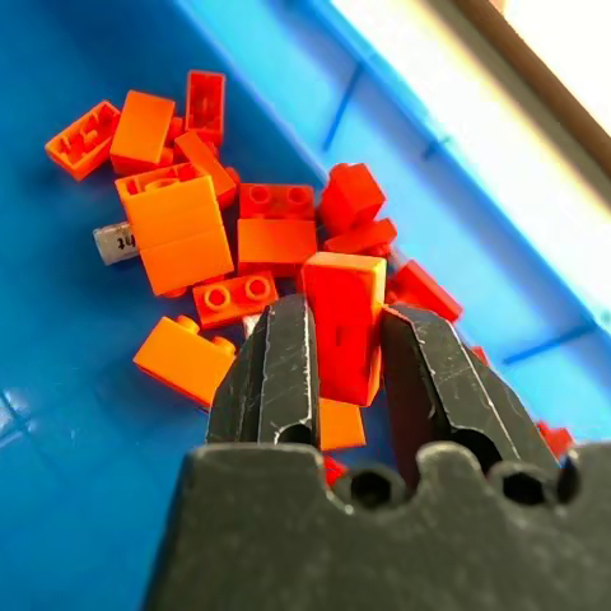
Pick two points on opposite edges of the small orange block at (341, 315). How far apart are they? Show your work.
Real size ≈ 3.4 cm
Opposite edges: (337, 400), (345, 253)
Size in the image = sqrt((345 - 337)^2 + (400 - 253)^2) = 147 px
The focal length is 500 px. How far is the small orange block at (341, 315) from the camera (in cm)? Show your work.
Distance = focal length * real size / size in the image = 500 * 3.4 / 147 = 11.6 cm
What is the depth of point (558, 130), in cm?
25.2
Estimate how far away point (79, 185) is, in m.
0.201
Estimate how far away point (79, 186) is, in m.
0.201
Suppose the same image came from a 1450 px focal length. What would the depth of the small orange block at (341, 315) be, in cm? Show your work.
Distance = focal length * real size / size in the image = 1450 * 3.4 / 147 = 33.5 cm
